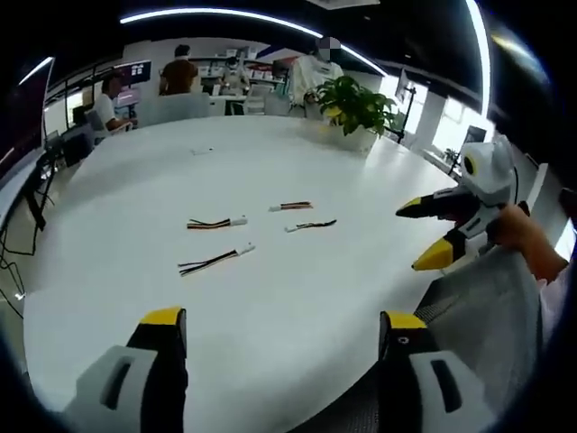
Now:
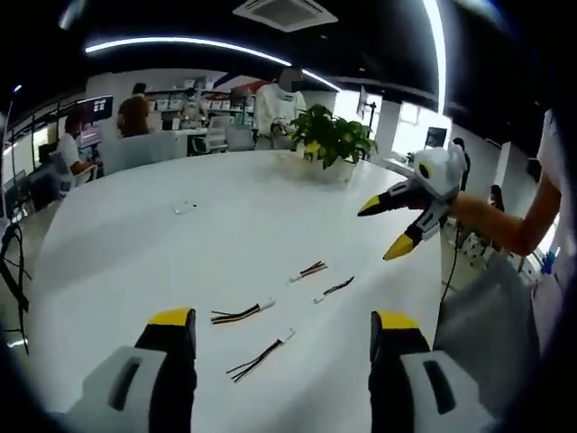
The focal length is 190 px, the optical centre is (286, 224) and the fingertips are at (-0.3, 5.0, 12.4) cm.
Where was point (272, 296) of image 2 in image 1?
[246, 215]
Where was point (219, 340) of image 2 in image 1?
[185, 241]
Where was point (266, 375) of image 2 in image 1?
[212, 277]
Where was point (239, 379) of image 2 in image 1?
[185, 274]
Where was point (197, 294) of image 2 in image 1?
[185, 207]
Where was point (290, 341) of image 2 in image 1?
[247, 255]
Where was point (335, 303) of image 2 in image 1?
[308, 237]
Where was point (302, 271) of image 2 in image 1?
[284, 203]
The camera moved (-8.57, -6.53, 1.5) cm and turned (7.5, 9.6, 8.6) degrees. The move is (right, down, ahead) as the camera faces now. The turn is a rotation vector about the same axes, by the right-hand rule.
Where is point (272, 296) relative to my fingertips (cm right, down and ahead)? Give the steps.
Same point in image 1: (246, 215)
Lens distortion: small
Corrected for the turn = (246, 215) rotated by (-7.5, -9.6, -8.6) degrees = (212, 249)
Shift in x = 212 - 272 = -60 px
Pixels from centre = 212 - 286 = -74 px
Depth = (focal length · move right - pixels from centre · move ahead) / shift = (190 · (-8.57) - (-74) · 1.5) / (-60) = (-1628.3 - (-111)) / (-60) = -1517.3 / (-60) = 25.3 cm
Right of the camera ≈ -1.9 cm
Down from the camera ≈ 10.0 cm
From the fingertips = (right, down, depth) - fingertips = (-1.9, 10.0, 25.3) - (-0.3, 5.0, 12.4) = (-1.6, 5.0, 12.9) cm
Between the fingers? no
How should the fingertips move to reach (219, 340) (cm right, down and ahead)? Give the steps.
Same point in image 1: (185, 241)
Lens distortion: large, but it has little effect on this depth
Corrected for the turn = (185, 241) rotated by (-7.5, -9.6, -8.6) degrees = (143, 290)
Shift in x = 143 - 219 = -76 px
Pixels from centre = 143 - 286 = -143 px
Depth = (focal length · move right - pixels from centre · move ahead) / shift = (190 · (-8.57) - (-143) · 1.5) / (-76) = (-1628.3 - (-214.5)) / (-76) = -1413.8 / (-76) = 18.6 cm
Right of the camera ≈ -8.0 cm
Down from the camera ≈ 13.8 cm
From the fingertips = (right, down, depth) - fingertips = (-8.0, 13.8, 18.6) - (-0.3, 5.0, 12.4) = (-7.7, 8.8, 6.2) cm
Between the fingers? no
